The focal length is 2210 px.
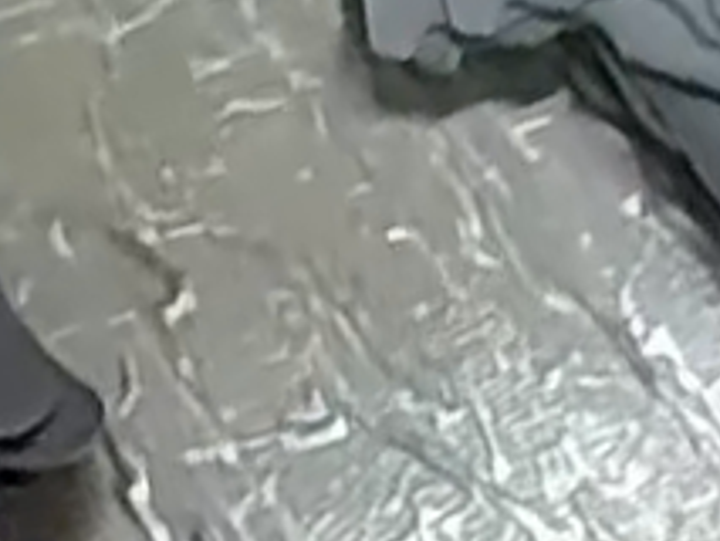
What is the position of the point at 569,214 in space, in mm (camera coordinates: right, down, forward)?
(48, -13, 508)

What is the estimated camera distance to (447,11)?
0.523 meters

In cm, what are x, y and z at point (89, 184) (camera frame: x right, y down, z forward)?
(-6.1, -2.0, 51.5)

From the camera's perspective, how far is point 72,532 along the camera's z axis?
463 millimetres

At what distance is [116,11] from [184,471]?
5.15 inches

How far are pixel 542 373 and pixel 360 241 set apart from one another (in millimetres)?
54

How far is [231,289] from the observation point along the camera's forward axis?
0.497 metres

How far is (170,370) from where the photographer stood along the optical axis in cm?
48.5

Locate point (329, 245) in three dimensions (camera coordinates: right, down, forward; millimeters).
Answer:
(-7, -6, 503)

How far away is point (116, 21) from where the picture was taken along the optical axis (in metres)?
0.543

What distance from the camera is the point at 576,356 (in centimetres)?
48.2

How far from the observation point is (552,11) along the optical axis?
0.523 m

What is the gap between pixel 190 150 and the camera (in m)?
0.520

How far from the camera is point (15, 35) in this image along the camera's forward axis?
0.541 metres
